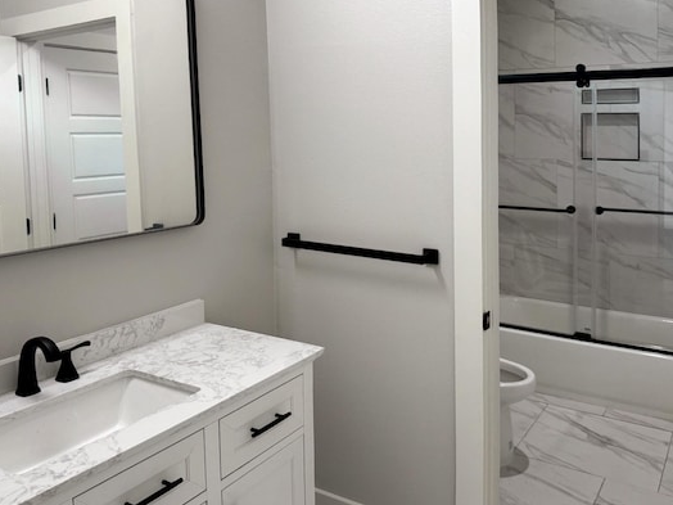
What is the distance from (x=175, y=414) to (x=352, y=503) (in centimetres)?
116

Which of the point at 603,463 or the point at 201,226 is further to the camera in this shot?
the point at 603,463

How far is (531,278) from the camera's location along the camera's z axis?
419 centimetres

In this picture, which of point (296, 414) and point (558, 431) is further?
point (558, 431)

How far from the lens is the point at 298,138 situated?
7.81 ft

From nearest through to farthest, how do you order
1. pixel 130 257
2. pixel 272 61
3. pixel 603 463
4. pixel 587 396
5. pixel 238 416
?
1. pixel 238 416
2. pixel 130 257
3. pixel 272 61
4. pixel 603 463
5. pixel 587 396

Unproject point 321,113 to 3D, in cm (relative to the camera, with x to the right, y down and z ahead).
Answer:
(-5, -46, 231)

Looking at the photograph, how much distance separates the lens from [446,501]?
2.24 m

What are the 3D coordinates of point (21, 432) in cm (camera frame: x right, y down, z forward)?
(-70, 40, 155)

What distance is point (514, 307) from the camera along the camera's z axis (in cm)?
418

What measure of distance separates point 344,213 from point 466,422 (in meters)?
0.76

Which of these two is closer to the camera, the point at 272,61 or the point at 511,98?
the point at 272,61

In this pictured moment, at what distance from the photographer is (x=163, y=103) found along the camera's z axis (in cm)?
201

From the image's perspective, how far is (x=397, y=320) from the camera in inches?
88.9

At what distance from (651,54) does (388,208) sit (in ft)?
7.48

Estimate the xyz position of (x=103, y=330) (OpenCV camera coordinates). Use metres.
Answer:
(-0.63, 0.21, 1.89)

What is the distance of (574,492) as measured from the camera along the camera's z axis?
2770 mm

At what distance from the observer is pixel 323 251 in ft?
7.79

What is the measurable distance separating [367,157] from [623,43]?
2242 millimetres

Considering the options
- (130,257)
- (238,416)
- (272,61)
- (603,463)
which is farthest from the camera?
(603,463)

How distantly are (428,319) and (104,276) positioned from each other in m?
0.97

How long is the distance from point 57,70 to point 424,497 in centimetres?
167

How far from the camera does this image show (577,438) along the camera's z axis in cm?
323
